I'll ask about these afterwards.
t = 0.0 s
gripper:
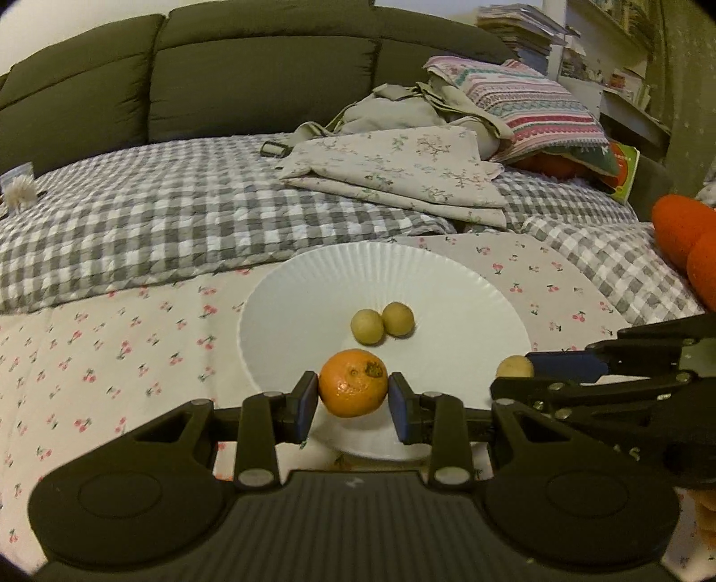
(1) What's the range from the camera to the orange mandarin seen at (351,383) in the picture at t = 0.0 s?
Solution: 0.138 metres
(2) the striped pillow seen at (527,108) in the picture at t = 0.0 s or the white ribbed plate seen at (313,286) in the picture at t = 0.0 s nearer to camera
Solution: the white ribbed plate
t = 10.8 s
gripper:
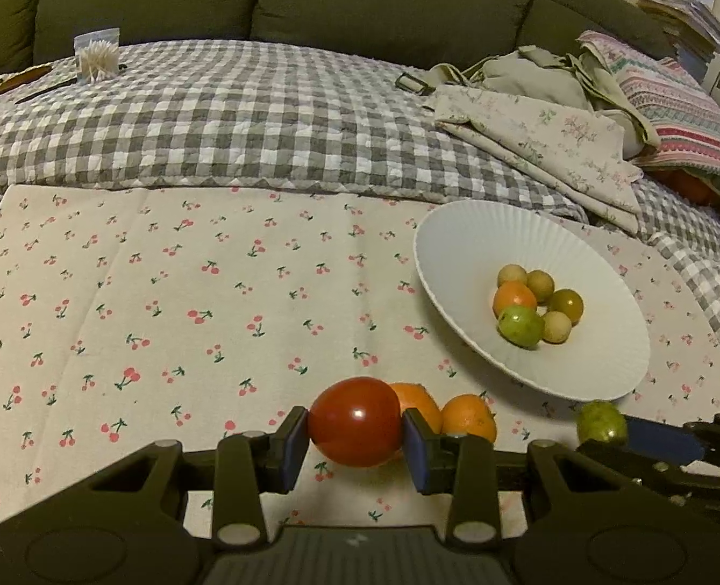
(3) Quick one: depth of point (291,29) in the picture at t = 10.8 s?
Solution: 0.708 metres
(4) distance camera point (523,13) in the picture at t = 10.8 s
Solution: 0.707 metres
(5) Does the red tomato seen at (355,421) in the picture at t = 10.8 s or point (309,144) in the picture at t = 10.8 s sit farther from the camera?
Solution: point (309,144) in the picture at t = 10.8 s
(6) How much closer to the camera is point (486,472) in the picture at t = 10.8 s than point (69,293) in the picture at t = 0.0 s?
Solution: 0.188 metres
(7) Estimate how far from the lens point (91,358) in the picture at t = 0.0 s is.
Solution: 0.226 metres
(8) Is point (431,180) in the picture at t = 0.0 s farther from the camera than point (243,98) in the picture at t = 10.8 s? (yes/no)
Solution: yes
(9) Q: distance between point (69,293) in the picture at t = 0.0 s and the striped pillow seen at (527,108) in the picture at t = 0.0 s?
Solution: 0.775 metres
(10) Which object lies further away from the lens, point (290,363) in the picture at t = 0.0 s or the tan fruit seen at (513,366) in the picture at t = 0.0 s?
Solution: point (290,363) in the picture at t = 0.0 s
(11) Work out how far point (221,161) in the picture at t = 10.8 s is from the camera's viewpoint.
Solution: 0.357 metres
